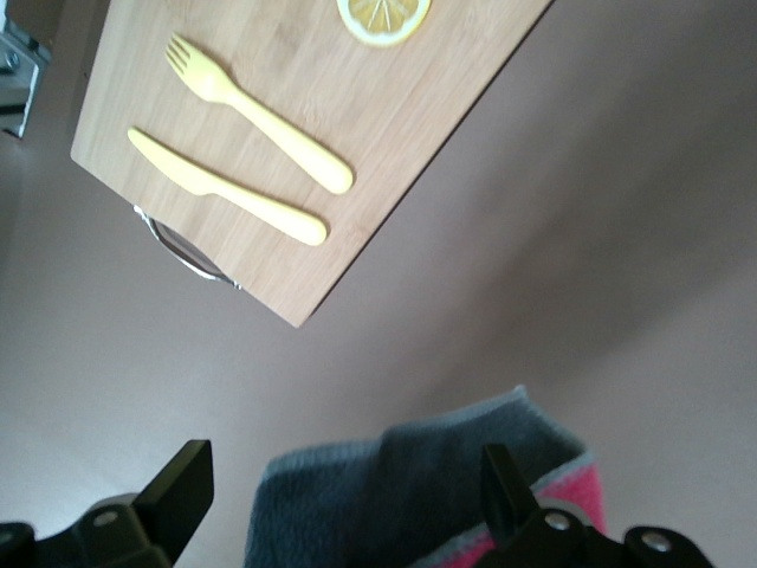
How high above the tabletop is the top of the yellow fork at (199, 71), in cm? ~1.6 cm
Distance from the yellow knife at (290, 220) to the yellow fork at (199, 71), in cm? ~12.0 cm
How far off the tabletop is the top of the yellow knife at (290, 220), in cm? ~1.7 cm
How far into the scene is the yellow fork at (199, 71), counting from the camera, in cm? ~31.8 cm
